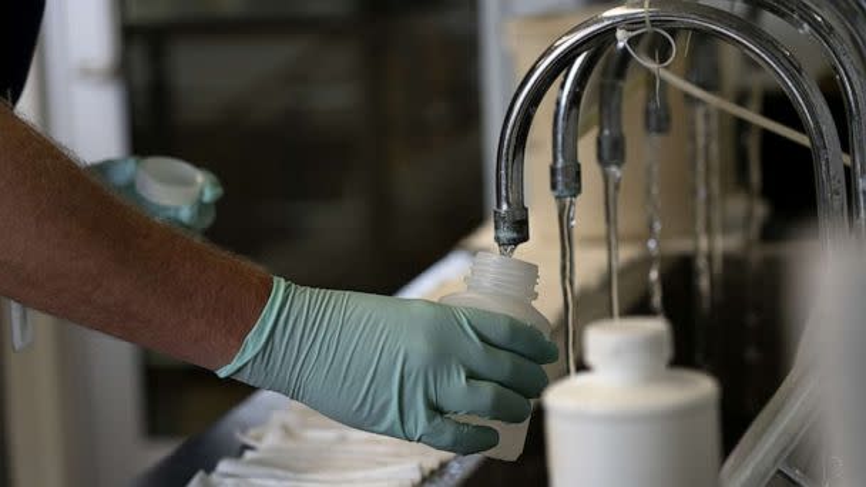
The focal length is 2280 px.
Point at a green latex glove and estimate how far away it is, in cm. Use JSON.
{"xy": [395, 363], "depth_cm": 145.9}
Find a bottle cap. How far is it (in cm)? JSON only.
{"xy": [628, 346], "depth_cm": 114.4}
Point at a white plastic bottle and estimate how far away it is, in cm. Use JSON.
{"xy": [510, 301], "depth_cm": 139.8}
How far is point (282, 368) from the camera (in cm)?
148.4
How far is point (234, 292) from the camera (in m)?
1.471
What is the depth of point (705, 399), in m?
1.162
